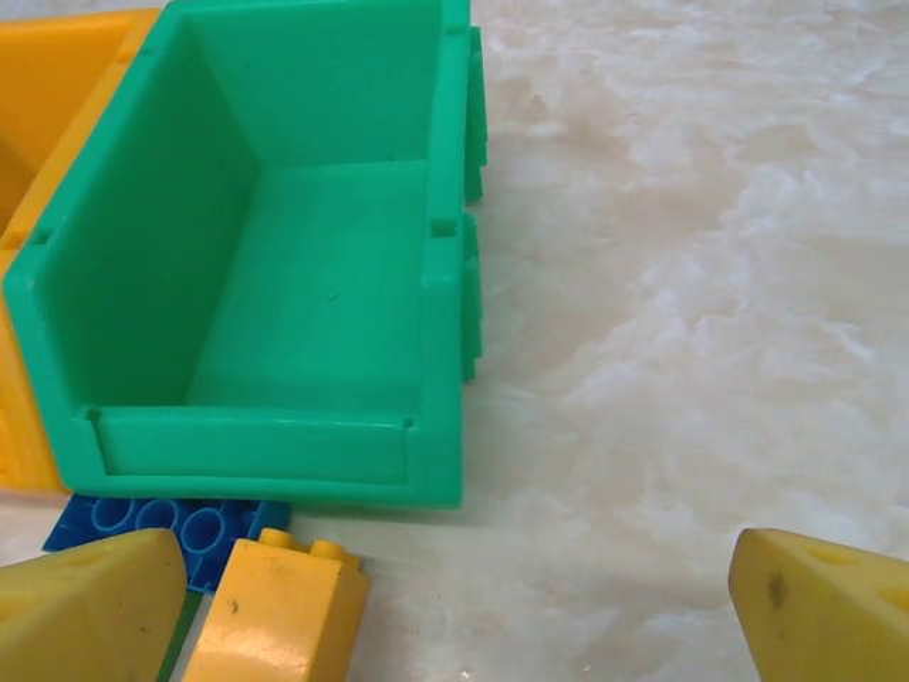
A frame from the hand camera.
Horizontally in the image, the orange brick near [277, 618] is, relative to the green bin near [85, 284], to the right.
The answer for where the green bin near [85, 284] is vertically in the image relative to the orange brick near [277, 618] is up.
